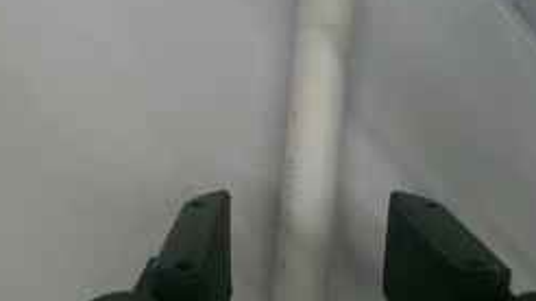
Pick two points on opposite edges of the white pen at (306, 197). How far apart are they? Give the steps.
Actual size ≈ 1.2 cm
Edges: (283, 195), (335, 200)
Size in the image = √((335 - 283)² + (200 - 195)²) = 52 px
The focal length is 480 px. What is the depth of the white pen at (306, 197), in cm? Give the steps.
Distance from the camera = focal length · actual size / size in the image = 480 · 1.2 / 52 = 11.1 cm
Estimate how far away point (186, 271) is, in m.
0.068
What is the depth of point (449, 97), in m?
0.117
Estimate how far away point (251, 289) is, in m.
0.123
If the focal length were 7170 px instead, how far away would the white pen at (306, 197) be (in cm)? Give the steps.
Distance from the camera = focal length · actual size / size in the image = 7170 · 1.2 / 52 = 165.5 cm
